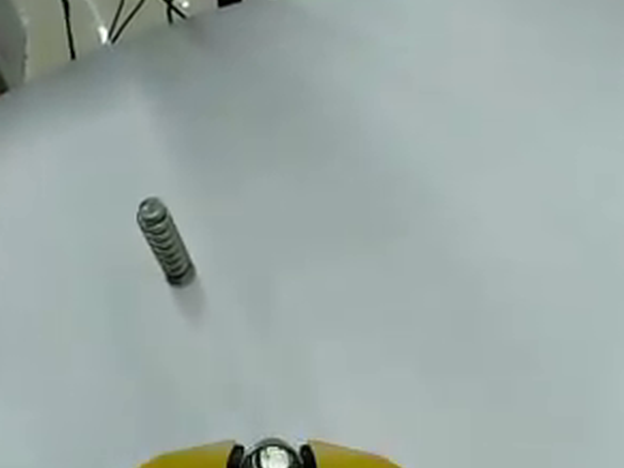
> The spot at pixel (554, 242) is how far from the camera in centimeters?
~25.1 centimetres
> camera to the spring at (169, 242) distance pls
Give it in centimeters.
~20.3 centimetres
> How far into the scene is the spot at pixel (588, 176), counting from the camera in centimeters?
~28.6 centimetres
